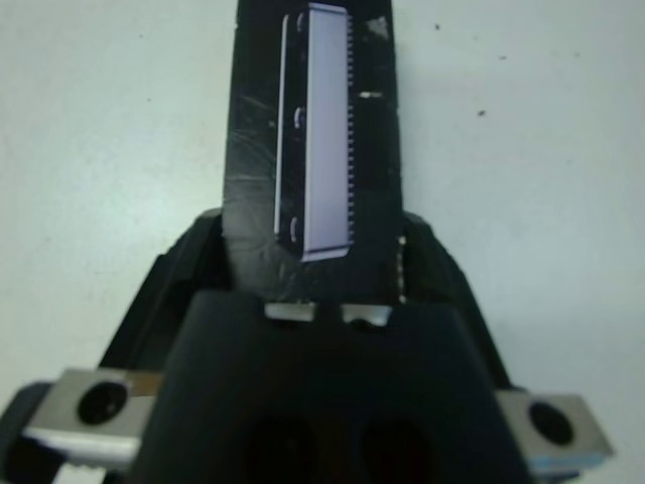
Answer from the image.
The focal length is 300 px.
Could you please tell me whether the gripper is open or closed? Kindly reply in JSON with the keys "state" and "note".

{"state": "partly open", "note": "the fingers are apart, one on each side of a black rectangular object"}

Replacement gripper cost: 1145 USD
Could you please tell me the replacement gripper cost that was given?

The replacement gripper cost is given as 1145 USD.

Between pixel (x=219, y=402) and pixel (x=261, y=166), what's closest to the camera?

pixel (x=219, y=402)

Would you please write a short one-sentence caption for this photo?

A robot gripper's dark fingers sit on either side of a black rectangular item above a pale, speckled surface.

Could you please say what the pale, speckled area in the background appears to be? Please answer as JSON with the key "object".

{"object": "a flat surface, possibly a tabletop"}

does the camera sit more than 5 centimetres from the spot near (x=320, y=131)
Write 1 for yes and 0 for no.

1

